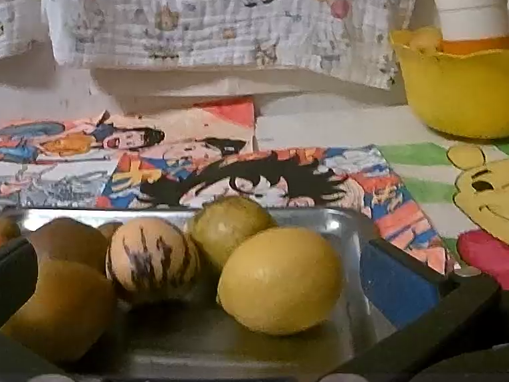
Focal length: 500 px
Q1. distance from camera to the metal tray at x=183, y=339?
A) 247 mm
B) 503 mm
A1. A

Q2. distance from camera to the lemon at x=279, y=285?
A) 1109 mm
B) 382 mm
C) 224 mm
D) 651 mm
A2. C

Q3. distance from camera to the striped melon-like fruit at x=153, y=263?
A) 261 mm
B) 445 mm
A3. A

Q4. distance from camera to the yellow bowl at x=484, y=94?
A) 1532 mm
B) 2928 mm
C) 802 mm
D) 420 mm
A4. D

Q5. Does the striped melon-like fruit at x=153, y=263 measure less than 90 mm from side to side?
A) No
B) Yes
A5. B

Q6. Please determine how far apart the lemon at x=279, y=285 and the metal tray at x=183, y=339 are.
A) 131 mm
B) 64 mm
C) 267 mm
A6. B

